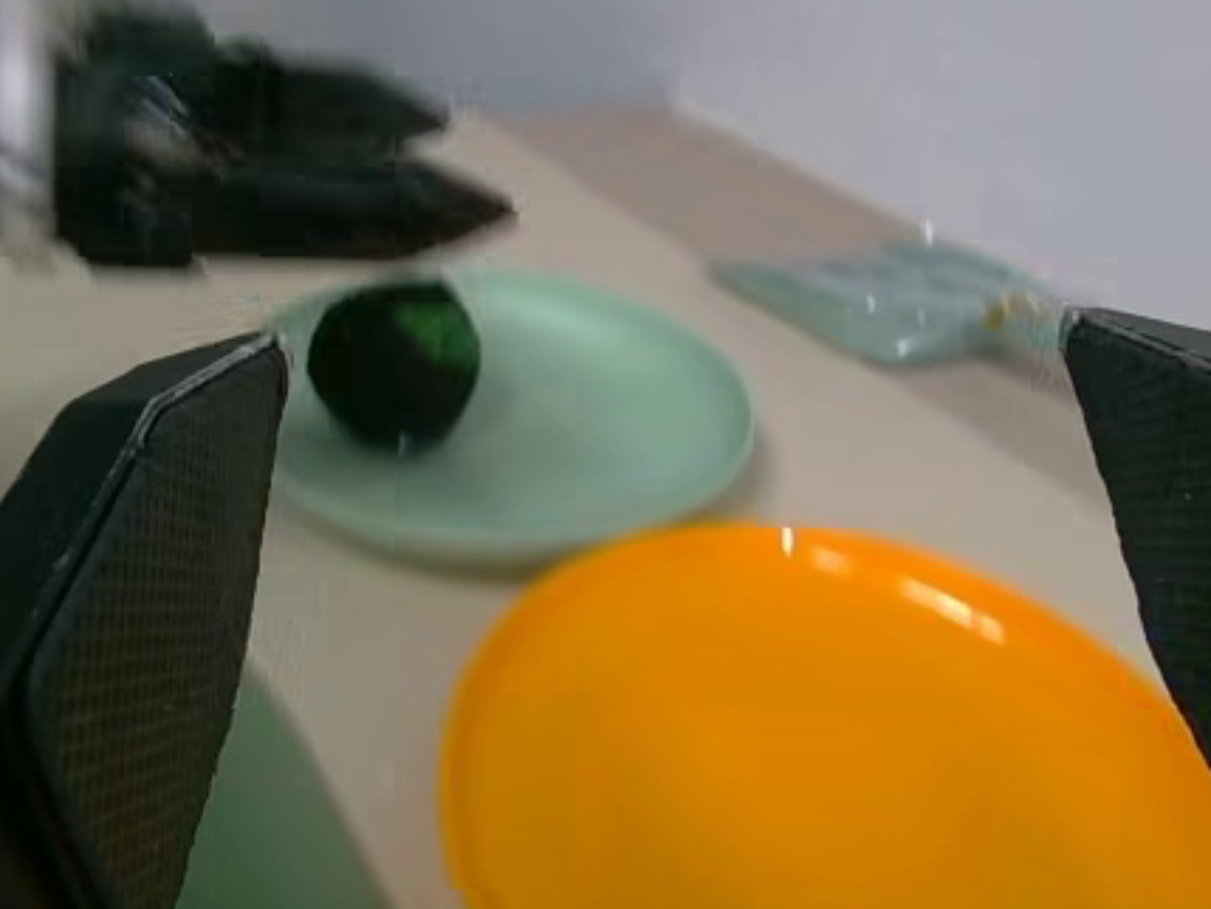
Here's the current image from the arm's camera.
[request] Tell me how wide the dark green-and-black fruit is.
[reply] approx. 5.8 centimeters
